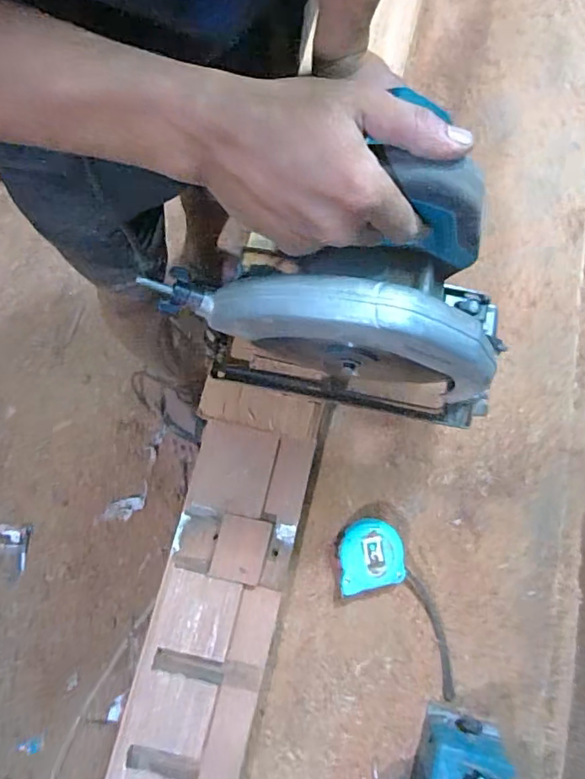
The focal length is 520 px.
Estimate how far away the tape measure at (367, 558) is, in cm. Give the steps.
Edges: (368, 517), (368, 593)
Actual size ≈ 7.7 cm
Size in pixels = 593 − 517 = 76 px
Distance = focal length × actual size / size in pixels = 520 × 7.7 / 76 = 52.7 cm
